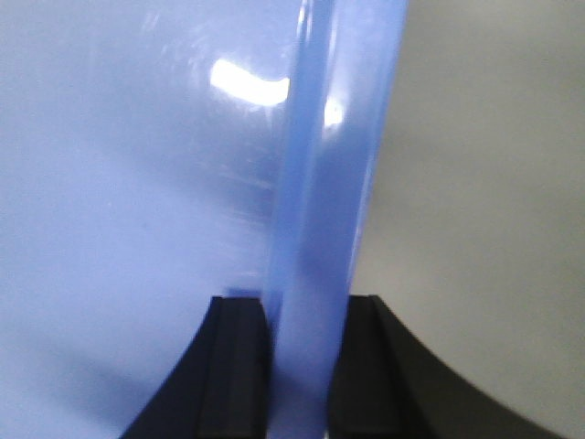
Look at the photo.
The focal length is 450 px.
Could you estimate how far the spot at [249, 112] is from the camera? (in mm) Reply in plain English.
The z-distance from the camera to the spot at [249, 112] is 144 mm.

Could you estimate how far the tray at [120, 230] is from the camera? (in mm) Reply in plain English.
The z-distance from the camera to the tray at [120, 230] is 155 mm.

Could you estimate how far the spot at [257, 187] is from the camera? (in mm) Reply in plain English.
The z-distance from the camera to the spot at [257, 187] is 150 mm.

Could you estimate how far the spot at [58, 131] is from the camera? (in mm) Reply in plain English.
The z-distance from the camera to the spot at [58, 131] is 149 mm.

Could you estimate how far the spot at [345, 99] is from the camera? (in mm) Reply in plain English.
The z-distance from the camera to the spot at [345, 99] is 93 mm.

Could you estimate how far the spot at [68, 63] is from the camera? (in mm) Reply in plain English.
The z-distance from the camera to the spot at [68, 63] is 144 mm.

